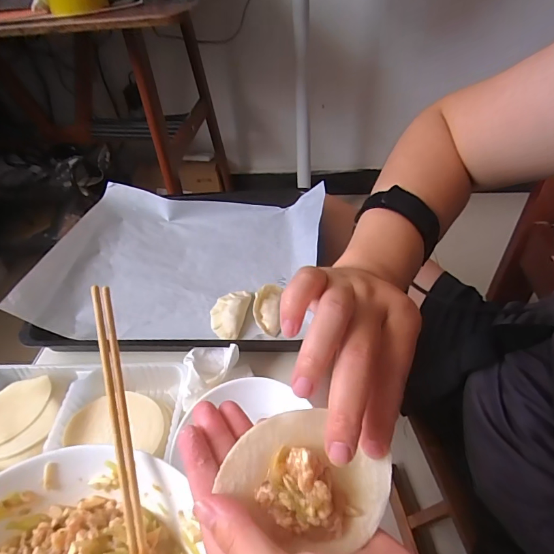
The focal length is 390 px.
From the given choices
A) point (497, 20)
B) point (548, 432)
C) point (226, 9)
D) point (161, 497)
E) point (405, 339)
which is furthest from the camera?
point (497, 20)

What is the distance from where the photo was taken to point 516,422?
0.364 meters

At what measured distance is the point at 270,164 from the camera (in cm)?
154.0

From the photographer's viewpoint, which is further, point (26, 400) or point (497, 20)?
point (497, 20)

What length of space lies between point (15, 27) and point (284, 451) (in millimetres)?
802

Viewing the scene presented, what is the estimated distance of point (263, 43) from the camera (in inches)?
47.21

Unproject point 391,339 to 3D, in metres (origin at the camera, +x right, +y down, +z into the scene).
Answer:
(0.058, 0.031, 0.205)

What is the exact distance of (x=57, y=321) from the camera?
0.426m

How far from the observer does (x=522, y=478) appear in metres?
0.338

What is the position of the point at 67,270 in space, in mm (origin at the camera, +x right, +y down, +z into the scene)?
(-264, -9, 478)

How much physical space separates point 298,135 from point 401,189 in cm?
115.8

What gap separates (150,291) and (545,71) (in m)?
0.423

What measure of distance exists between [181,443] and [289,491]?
0.196 ft

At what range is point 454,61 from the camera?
138.1 cm

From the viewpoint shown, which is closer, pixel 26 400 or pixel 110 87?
pixel 26 400

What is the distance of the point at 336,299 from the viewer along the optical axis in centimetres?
19.3

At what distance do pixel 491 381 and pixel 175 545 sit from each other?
12.77 inches

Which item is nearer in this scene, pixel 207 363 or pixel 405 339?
pixel 405 339

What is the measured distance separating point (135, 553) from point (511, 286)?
40.76 inches

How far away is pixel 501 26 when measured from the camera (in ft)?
4.247

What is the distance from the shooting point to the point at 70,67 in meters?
1.345

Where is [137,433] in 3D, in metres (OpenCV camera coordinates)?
(-0.114, 0.126, 0.319)

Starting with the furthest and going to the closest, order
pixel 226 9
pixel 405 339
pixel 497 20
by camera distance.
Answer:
pixel 497 20 → pixel 226 9 → pixel 405 339
